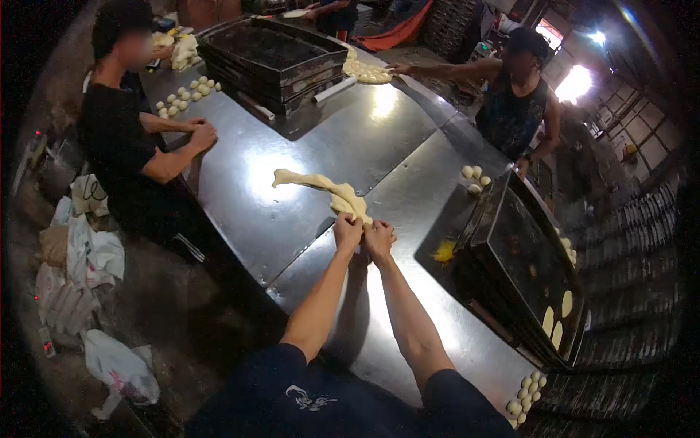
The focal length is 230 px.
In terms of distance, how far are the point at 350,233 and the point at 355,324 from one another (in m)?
0.252

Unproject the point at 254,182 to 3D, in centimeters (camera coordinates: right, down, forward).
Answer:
(-30.5, -13.3, 65.4)

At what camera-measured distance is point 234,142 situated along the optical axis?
2.311 feet

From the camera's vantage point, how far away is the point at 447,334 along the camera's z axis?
60.1cm

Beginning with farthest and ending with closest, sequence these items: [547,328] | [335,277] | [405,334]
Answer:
[547,328] → [335,277] → [405,334]

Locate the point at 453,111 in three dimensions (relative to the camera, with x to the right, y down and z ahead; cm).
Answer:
(53.1, -58.1, 97.2)

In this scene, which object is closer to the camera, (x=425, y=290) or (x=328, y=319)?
(x=328, y=319)

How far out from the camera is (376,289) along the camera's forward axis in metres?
0.598

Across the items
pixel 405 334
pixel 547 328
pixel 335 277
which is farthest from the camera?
pixel 547 328

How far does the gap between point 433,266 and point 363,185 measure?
0.343m

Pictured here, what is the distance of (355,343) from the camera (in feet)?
1.805

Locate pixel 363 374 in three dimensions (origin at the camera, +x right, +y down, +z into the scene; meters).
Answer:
(0.033, 0.411, 0.513)

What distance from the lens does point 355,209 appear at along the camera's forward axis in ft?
2.169

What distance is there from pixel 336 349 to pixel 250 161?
0.640 metres

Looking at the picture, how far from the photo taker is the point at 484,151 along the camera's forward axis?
87.5 cm

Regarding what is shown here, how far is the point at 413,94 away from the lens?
3.194 feet

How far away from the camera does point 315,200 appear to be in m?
0.670

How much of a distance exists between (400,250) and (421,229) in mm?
107

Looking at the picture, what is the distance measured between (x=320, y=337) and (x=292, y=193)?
430 millimetres

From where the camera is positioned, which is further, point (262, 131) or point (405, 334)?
point (262, 131)

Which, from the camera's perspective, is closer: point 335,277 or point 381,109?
point 335,277

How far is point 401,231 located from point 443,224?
16.3cm

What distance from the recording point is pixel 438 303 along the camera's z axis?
62.6 cm
